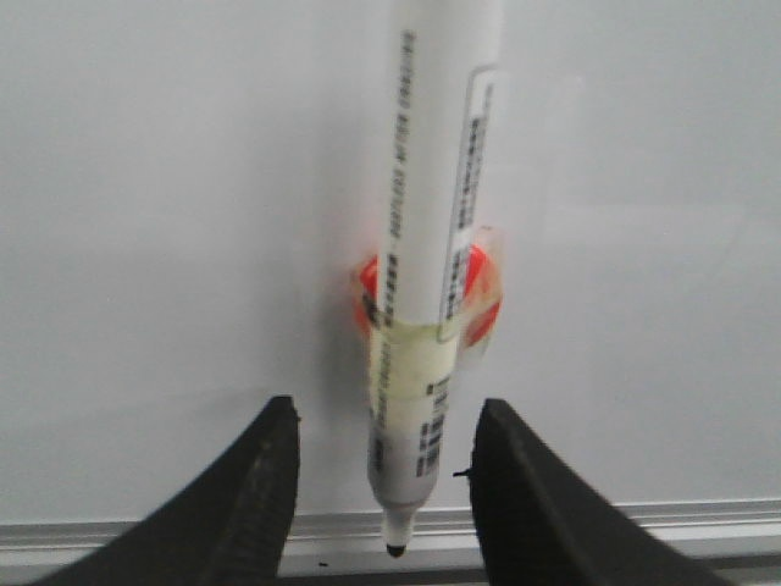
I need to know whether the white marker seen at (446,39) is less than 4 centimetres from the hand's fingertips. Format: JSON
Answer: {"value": false}
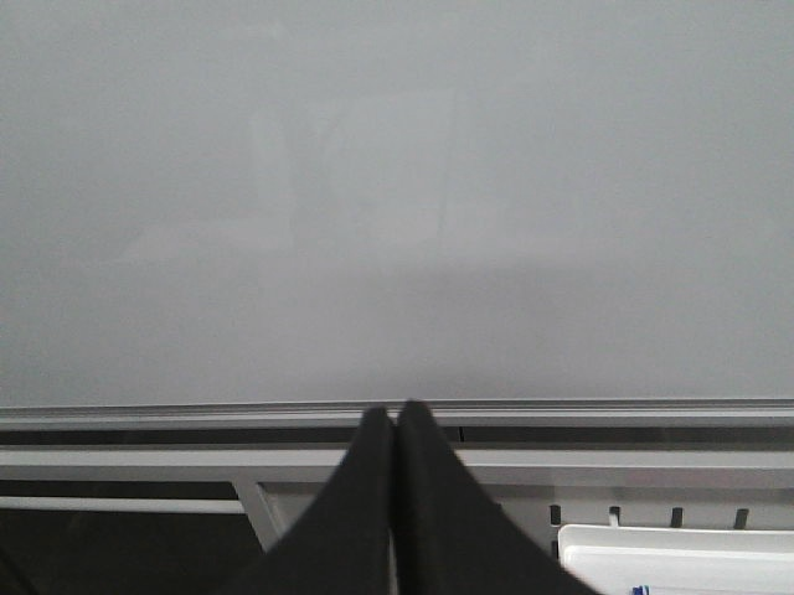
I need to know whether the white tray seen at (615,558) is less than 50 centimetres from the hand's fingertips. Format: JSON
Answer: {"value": true}
